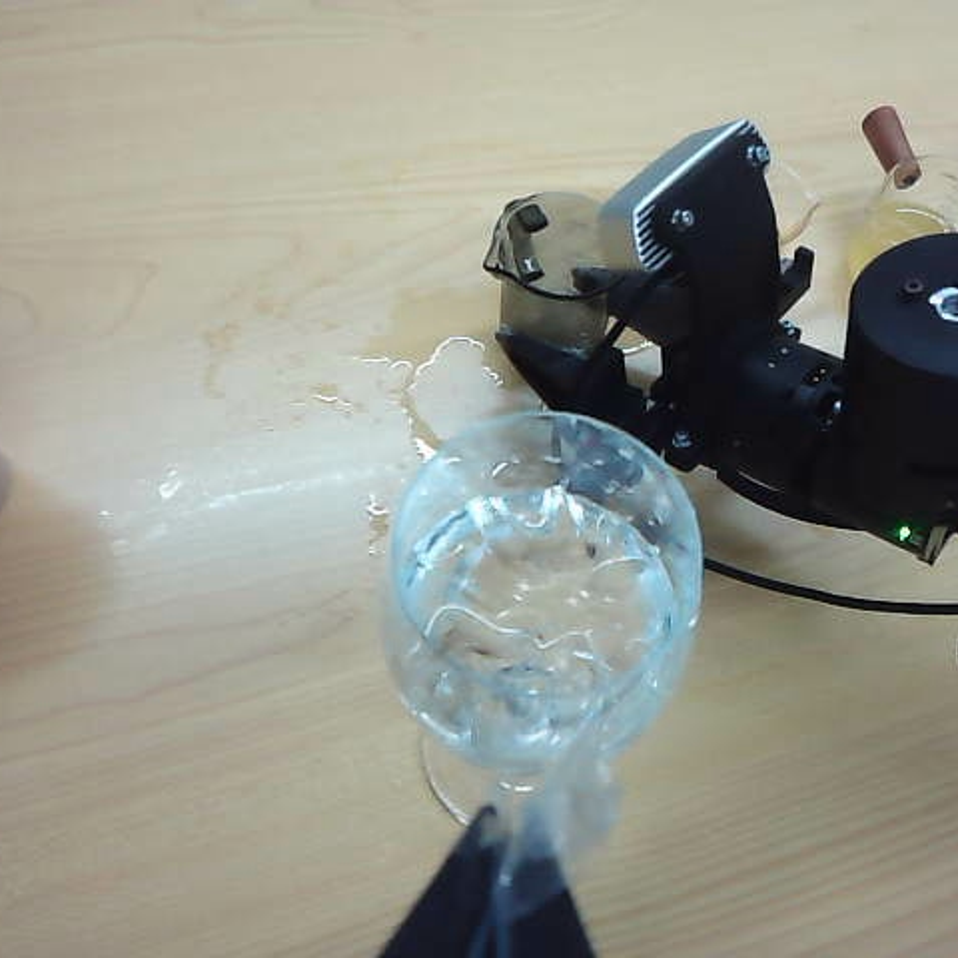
Along the gripper's pointing direction, the smoky grey measuring cup at (547,280) lies ahead of the fingertips by 31.4 cm.
